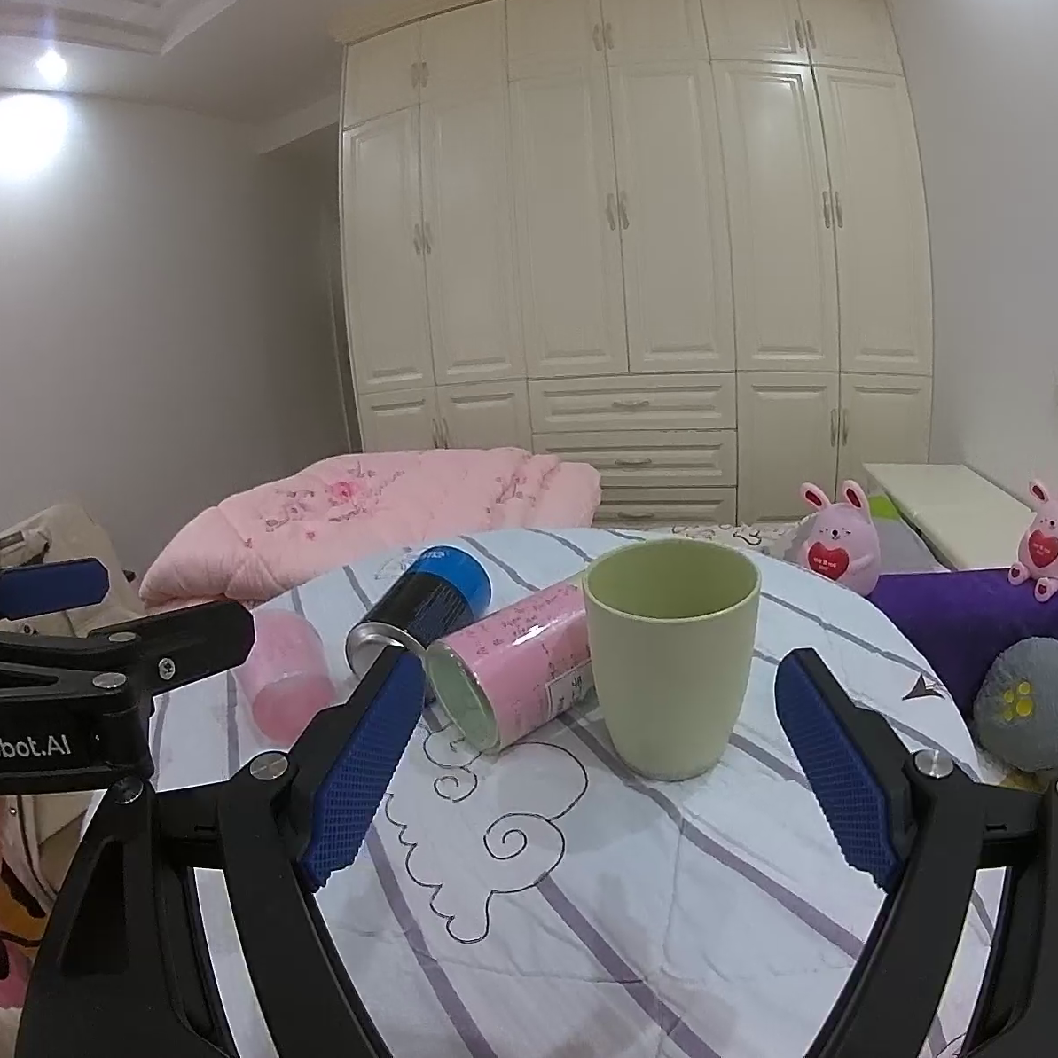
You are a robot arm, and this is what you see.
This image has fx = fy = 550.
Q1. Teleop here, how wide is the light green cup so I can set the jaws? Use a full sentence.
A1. A grasp on the light green cup requires a jaw opening of about 67 mm.

